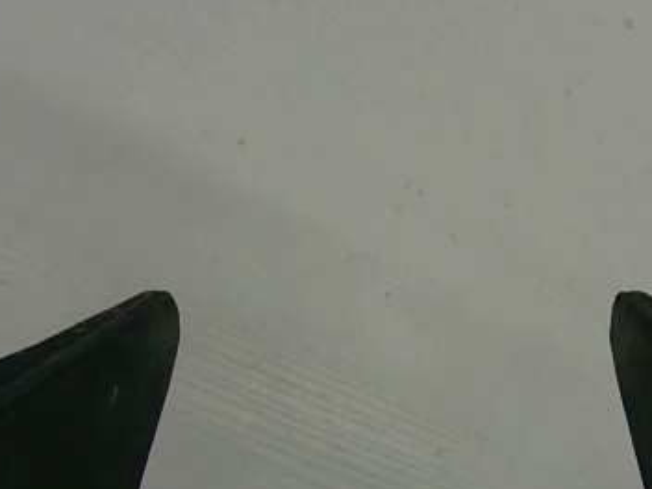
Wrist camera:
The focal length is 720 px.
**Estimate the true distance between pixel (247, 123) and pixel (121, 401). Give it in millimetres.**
238 millimetres

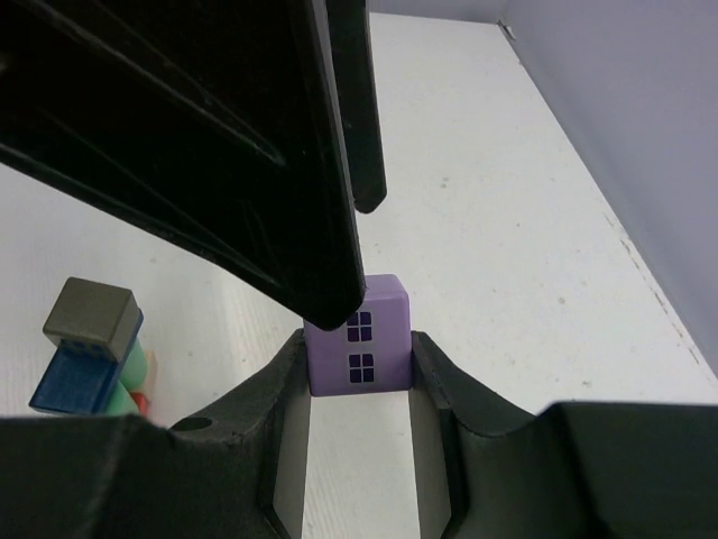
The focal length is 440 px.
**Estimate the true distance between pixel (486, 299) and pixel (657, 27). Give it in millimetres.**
419 millimetres

